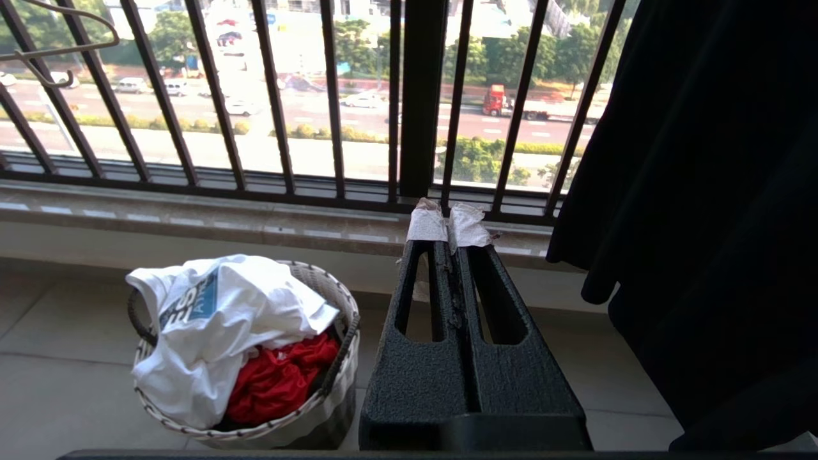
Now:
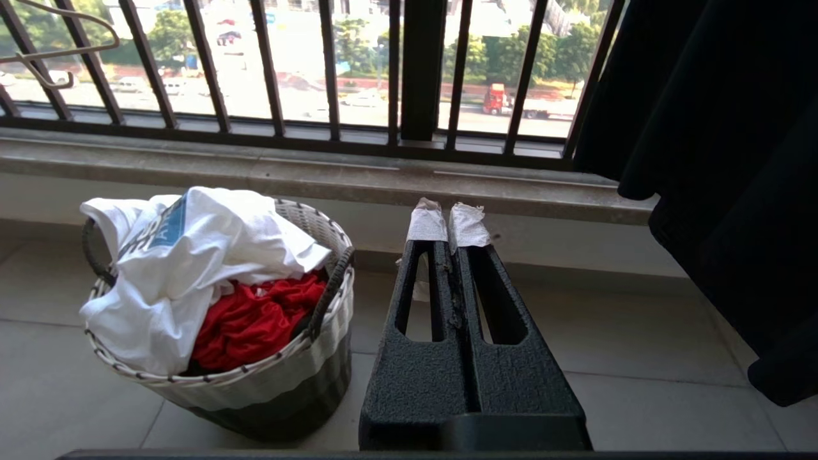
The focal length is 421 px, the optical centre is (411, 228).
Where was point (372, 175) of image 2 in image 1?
[374, 228]
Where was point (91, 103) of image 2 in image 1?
[118, 155]
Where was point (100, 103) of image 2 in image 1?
[125, 155]
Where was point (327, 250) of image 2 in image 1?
[336, 311]
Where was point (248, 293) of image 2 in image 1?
[271, 357]
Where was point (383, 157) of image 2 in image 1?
[383, 212]
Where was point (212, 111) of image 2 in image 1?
[228, 163]
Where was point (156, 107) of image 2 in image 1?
[177, 159]
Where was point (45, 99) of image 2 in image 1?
[77, 153]
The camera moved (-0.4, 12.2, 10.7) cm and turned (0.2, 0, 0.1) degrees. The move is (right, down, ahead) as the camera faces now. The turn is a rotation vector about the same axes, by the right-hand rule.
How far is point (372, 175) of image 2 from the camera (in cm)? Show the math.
In image 1: (374, 228)
Lens distortion: small
Corrected for the turn = (374, 228) rotated by (-0.2, 0, -0.1) degrees = (374, 230)
Shift in y = 230 - 175 = 55 px
Pixels from centre = 230 - 228 = 2 px
Depth = (focal length × move down - pixels from centre × move ahead) / shift = (421 × 12.2 - 2 × 10.7) / 55 = (5136.2 - 21.4) / 55 = 5114.8 / 55 = 93.0 cm
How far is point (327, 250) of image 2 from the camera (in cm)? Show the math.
In image 1: (336, 311)
Lens distortion: small
Corrected for the turn = (336, 311) rotated by (-0.2, 0, -0.1) degrees = (336, 313)
Shift in y = 313 - 250 = 63 px
Pixels from centre = 313 - 228 = 85 px
Depth = (focal length × move down - pixels from centre × move ahead) / shift = (421 × 12.2 - 85 × 10.7) / 63 = (5136.2 - 909.5) / 63 = 4226.7 / 63 = 67.1 cm
